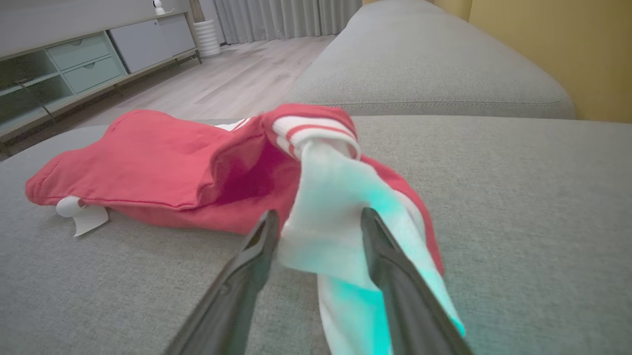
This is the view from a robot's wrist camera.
Question: The spot at pixel <73, 327> is less than 54 mm from camera, true? Return JSON.
Answer: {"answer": false}

Question: Quick one: depth of the spot at pixel <374, 268>? Answer in mm. Return JSON.
Answer: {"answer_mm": 84}

Question: Depth reading at the spot at pixel <213, 141>? Answer in mm. Return JSON.
Answer: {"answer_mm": 238}

Question: How far does the spot at pixel <213, 132> lie from the point of view of this shot? Answer in mm. Return JSON.
Answer: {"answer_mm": 249}

Question: Estimate the real-world distance between the spot at pixel <586, 275> and the spot at pixel <73, 327>. Answer in mm. Return JSON.
Answer: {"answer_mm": 283}

